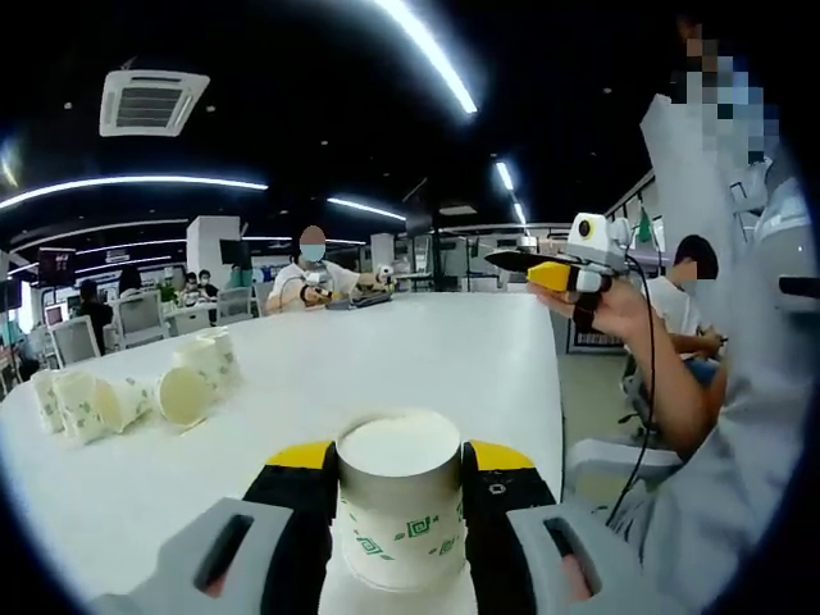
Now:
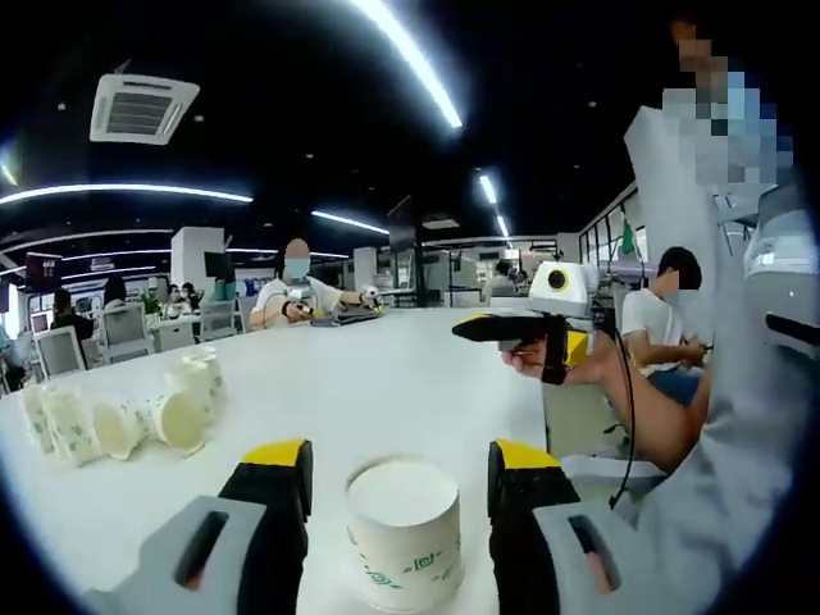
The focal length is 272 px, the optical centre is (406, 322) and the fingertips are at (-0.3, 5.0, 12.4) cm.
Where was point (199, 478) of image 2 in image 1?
[202, 455]
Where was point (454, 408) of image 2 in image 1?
[469, 387]
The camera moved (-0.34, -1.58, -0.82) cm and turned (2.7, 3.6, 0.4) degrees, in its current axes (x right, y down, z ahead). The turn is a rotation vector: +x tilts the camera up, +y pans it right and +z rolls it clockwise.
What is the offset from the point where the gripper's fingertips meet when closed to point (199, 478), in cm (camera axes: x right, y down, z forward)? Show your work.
In image 1: (202, 455)
Lens distortion: too large to triangulate
Estimated depth ≈ 17.9 cm
Right of the camera ≈ -20.9 cm
Down from the camera ≈ 15.8 cm
From the fingertips = (right, down, depth) − fingertips = (-20.9, 15.8, 17.9) − (-0.3, 5.0, 12.4) = (-20.6, 10.8, 5.5) cm
Between the fingers? no
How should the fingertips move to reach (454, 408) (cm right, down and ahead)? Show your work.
In image 1: (469, 387)
Lens distortion: small
Without the rotation = (469, 387) rotated by (-2.7, -3.6, -0.4) degrees = (452, 399)
Parallax in y = 399 − 408 = -9 px, too small to triangulate
Estimated depth ≈ 36.4 cm
Right of the camera ≈ 6.7 cm
Down from the camera ≈ 12.0 cm
From the fingertips = (right, down, depth) − fingertips = (6.7, 12.0, 36.4) − (-0.3, 5.0, 12.4) = (7.0, 7.0, 24.0) cm
Between the fingers? no
